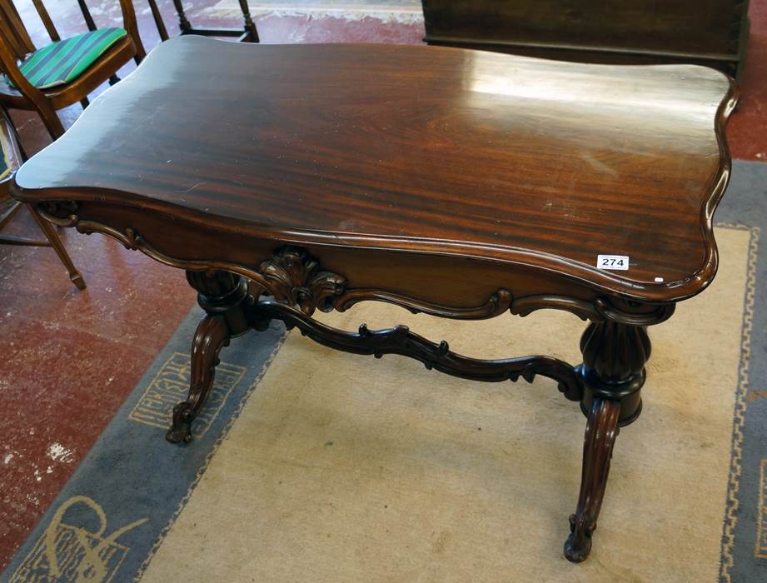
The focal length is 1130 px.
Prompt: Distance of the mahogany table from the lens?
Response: 6.2 ft

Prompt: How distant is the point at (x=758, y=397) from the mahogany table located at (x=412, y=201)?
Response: 3.1 ft

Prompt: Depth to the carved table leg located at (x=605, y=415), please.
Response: 7.0 ft

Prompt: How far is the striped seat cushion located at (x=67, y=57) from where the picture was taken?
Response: 10.3 ft

